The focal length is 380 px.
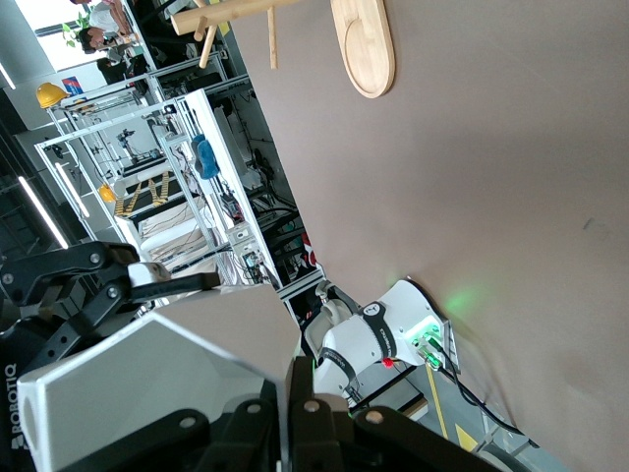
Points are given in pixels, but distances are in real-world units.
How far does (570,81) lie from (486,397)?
2.281ft

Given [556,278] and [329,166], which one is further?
[329,166]

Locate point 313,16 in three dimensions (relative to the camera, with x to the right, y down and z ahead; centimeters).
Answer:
(-0.8, -45.5, 77.6)

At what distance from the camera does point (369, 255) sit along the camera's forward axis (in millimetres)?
1077

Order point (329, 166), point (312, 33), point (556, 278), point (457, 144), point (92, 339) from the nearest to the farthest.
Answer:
point (92, 339), point (556, 278), point (457, 144), point (312, 33), point (329, 166)

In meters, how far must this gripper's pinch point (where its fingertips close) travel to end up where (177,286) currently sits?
0.09

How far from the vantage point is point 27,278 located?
0.23 m

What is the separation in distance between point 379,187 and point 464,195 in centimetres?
26.3

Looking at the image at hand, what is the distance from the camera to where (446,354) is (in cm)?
86.2

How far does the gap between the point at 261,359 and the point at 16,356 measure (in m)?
0.18

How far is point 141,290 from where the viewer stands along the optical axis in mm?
223

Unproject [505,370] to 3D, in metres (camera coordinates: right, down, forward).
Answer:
(0.362, 0.254, 0.724)

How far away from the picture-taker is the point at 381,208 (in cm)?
88.6

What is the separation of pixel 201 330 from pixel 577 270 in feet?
1.66

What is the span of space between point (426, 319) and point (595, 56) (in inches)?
23.74

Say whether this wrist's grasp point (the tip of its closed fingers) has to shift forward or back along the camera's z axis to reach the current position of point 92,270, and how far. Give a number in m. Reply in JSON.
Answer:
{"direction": "forward", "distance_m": 0.060}

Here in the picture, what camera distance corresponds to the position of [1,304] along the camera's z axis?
22.0 cm

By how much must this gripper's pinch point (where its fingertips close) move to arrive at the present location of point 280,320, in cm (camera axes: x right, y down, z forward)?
(-0.5, -2.3, 0.6)

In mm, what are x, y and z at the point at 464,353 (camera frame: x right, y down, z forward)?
(327, 257, 840)

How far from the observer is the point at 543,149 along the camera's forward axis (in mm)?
449

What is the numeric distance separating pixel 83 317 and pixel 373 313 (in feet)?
2.36

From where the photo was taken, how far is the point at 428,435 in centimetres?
10.1

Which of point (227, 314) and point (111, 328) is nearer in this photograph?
point (227, 314)

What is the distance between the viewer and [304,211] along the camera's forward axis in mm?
1458

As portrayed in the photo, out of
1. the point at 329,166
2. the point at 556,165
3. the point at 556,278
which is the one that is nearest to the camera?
the point at 556,165

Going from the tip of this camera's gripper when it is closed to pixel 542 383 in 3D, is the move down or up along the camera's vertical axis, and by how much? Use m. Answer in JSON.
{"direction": "down", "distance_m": 0.190}

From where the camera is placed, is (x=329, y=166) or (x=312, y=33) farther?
(x=329, y=166)
